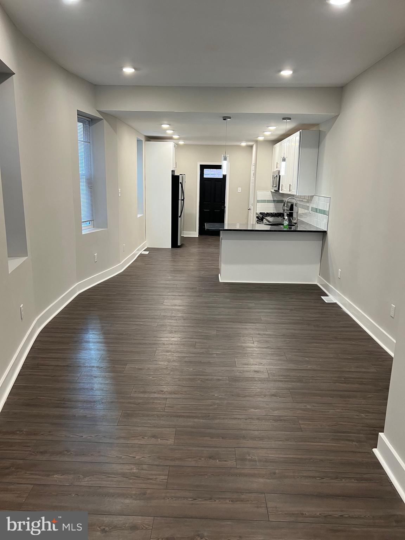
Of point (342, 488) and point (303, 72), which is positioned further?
point (303, 72)

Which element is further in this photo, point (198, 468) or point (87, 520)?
point (198, 468)

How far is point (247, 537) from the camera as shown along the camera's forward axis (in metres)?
1.67

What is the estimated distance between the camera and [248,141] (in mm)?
9023

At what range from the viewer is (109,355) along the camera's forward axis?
3.36 m

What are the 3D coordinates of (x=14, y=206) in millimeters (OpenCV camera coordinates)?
(-1684, -564, 3420)

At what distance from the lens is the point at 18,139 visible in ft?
10.8

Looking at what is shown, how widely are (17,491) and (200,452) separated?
3.10ft

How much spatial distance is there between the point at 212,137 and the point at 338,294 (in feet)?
17.1

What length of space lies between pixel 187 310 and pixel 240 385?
181cm

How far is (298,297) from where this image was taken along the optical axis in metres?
5.23

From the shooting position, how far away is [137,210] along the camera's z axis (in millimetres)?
8016

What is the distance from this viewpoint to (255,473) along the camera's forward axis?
2025 mm

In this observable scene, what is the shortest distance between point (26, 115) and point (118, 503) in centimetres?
327

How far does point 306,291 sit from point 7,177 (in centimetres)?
404

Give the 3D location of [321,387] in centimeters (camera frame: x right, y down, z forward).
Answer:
(90, 89, 289)

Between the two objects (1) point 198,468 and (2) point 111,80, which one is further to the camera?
(2) point 111,80

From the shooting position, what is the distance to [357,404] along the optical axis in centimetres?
269

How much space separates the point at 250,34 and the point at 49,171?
2.40 metres

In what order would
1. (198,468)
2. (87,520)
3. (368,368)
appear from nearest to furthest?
1. (87,520)
2. (198,468)
3. (368,368)

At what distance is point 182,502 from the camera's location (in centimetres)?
183

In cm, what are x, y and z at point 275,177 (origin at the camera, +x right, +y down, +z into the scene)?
(149, -188, 776)

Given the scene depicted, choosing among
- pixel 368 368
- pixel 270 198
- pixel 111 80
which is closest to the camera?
pixel 368 368
